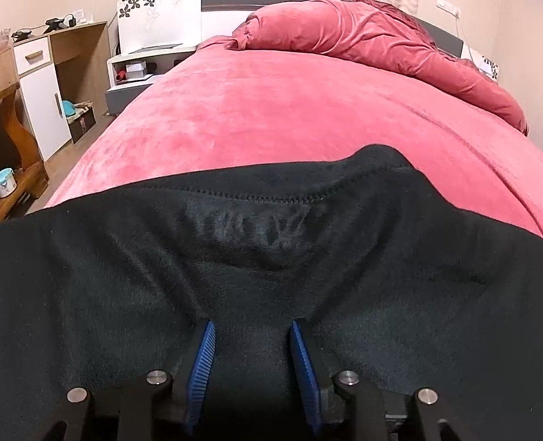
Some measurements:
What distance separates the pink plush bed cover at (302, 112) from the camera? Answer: Approximately 12.7 in
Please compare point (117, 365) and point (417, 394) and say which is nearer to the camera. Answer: Point (417, 394)
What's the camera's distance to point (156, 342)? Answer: Approximately 3.8 in
